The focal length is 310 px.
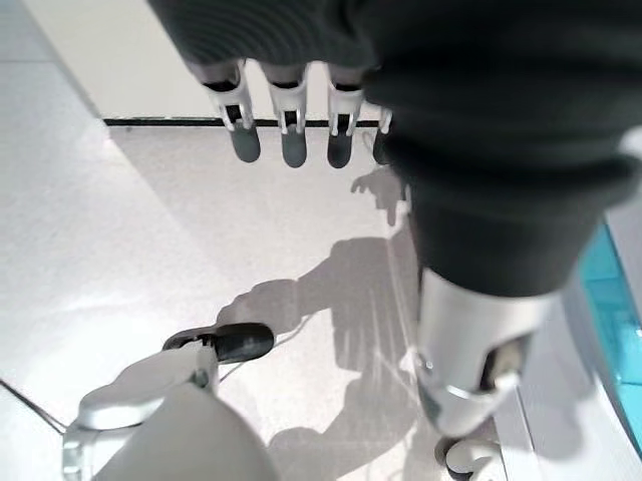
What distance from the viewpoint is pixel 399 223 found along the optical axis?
0.695m

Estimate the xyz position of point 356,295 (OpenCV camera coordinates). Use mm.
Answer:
(84, 62, 643)

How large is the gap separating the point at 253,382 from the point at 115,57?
56.2 cm

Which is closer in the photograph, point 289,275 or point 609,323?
point 609,323

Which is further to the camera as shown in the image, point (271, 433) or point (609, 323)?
point (271, 433)

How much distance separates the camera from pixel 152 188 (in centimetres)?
60.3

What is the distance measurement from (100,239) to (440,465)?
2.543 feet

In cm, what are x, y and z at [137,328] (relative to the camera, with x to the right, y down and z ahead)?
(-31.6, 11.1, 54.8)

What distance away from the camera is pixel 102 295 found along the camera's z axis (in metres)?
0.548

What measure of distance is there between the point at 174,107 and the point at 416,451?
2.603 feet

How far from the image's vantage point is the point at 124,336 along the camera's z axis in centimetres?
54.2

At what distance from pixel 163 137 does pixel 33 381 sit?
1.582 ft

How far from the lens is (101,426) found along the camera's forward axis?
23.8 cm

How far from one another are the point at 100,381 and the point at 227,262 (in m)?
0.286

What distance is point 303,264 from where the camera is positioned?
0.635 meters

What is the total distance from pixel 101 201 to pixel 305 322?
1.454 ft

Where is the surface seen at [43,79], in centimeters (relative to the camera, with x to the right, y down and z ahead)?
(-52.2, -35.5, 59.3)

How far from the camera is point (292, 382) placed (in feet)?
1.912

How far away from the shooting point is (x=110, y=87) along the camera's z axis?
0.507 metres

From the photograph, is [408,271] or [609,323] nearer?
[609,323]

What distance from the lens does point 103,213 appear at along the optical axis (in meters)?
0.575
